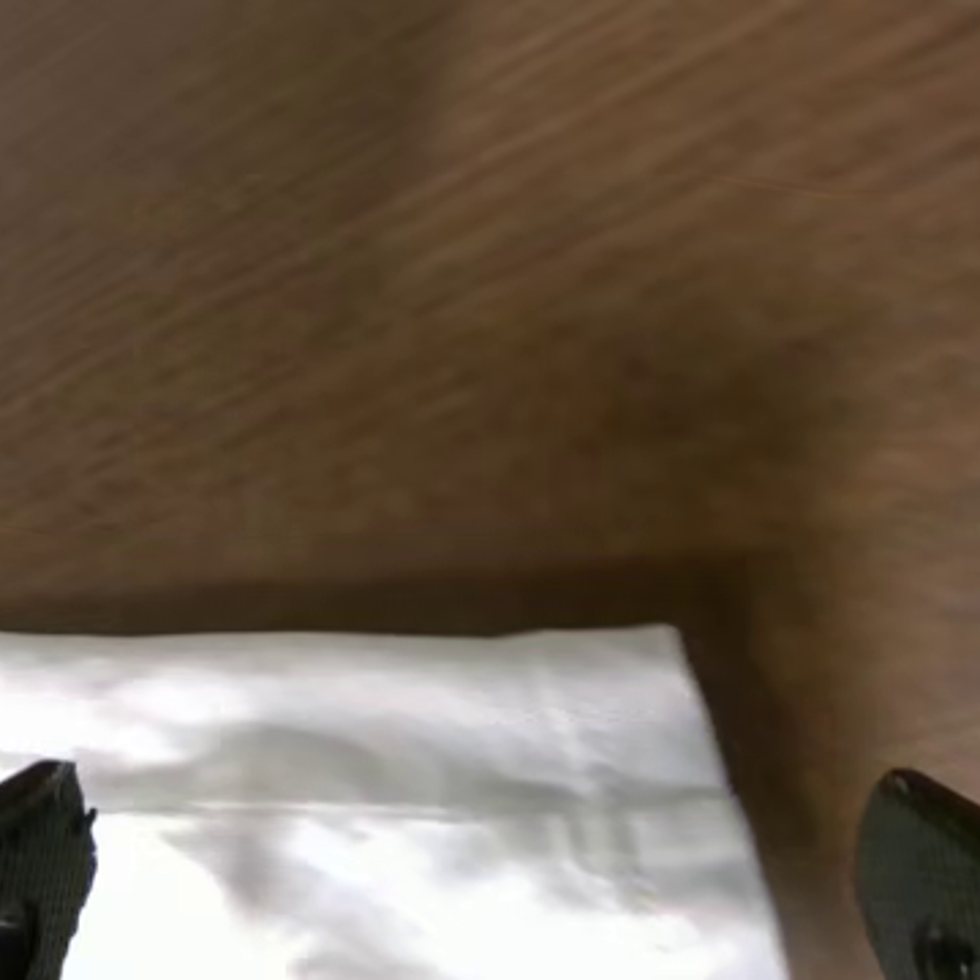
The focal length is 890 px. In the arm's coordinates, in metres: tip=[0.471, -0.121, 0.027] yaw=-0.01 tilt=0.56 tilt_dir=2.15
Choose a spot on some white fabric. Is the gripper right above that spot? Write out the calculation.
White fabric: pixel (406, 807)
Going straight down, the gripper lands at: (552, 734)
Error right in the picture ~ -0.023 m
Error up in the picture ~ -0.013 m
Picture right, in the arm's axes = (cos(yaw), sin(yaw)) = (cos(-0.01), sin(-0.01)) = (1.000, -0.010)
Picture up, in the arm's axes = (-sin(yaw), cos(yaw)) = (0.010, 1.000)
Move = error right * picture right + error up * picture up = -0.023 * (1.000, -0.010) + (-0.013) * (0.010, 1.000) = (-0.023, -0.013) m
New position = tip + move = (0.471, -0.121) + (-0.023, -0.013) = (0.448, -0.134) m
Distance to move = sqrt((-0.023)**2 + (-0.013)**2) = 0.026 m
Lined up (within 0.02 m)? 0.026 >= 0.02, so no
